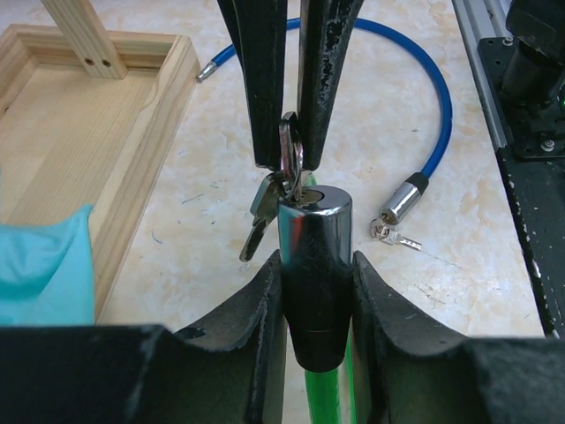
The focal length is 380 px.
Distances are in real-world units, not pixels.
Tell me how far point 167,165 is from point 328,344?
0.369m

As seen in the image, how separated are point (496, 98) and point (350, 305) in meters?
0.423

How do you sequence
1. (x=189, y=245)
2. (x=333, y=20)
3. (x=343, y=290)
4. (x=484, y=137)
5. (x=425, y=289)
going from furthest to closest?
(x=484, y=137), (x=189, y=245), (x=425, y=289), (x=343, y=290), (x=333, y=20)

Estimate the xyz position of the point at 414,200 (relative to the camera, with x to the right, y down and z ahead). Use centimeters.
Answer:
(13.1, -1.1, 36.7)

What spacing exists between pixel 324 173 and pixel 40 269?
0.277 meters

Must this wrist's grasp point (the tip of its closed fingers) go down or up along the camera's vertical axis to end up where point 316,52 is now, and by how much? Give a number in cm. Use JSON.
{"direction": "up", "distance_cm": 5.3}

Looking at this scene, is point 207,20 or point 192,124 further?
point 207,20

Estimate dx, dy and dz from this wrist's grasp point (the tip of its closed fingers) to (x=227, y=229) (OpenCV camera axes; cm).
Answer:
(-6.9, -0.2, 24.5)

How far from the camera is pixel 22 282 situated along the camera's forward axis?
13.44 inches

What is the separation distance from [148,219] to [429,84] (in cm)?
36.8

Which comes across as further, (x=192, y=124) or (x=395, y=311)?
(x=192, y=124)

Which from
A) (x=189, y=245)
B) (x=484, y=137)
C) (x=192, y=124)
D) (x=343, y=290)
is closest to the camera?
(x=343, y=290)

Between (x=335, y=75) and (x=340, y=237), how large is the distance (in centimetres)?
4.2

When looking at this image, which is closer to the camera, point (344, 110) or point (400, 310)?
point (400, 310)

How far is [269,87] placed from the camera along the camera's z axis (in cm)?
8.9

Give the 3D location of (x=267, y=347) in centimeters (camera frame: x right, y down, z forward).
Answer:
(-0.3, 2.6, 7.5)

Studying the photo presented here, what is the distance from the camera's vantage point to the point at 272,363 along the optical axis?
0.083 m

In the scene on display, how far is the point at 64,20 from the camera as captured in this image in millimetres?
452

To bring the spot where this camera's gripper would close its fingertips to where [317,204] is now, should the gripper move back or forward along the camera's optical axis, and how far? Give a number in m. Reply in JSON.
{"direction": "back", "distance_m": 0.047}

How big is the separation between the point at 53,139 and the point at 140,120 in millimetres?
140

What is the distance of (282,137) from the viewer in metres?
0.098

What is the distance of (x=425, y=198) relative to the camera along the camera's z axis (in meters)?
0.385

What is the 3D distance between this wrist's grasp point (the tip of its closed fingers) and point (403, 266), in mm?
230

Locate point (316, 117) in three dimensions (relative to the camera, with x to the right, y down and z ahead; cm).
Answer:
(0.8, -2.3, 9.2)

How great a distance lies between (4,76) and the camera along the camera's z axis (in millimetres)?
498

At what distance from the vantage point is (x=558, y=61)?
34.9 centimetres

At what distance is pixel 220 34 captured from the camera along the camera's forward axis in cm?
55.0
